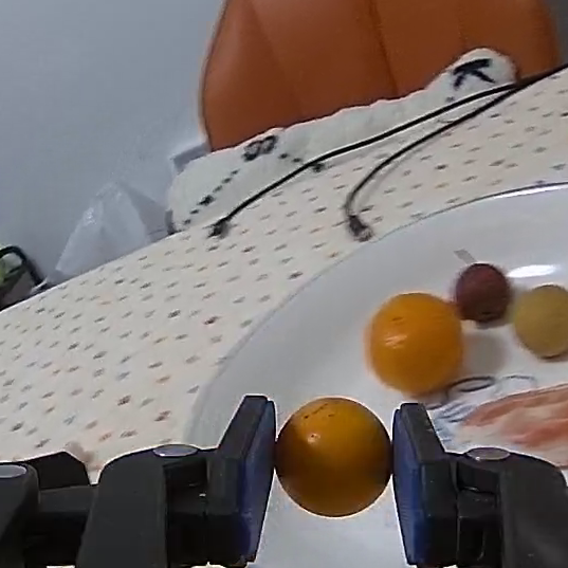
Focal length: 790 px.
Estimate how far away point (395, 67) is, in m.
0.949
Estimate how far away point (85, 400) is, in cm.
43.5
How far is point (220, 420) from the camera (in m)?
0.287
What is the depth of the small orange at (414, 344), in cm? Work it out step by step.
True size ≈ 3.6 cm
Edge pixels: (365, 344), (462, 344)
Apparent size = 462 - 365 = 97 px
Depth = focal length × true size / apparent size = 790 × 3.6 / 97 = 29.3 cm
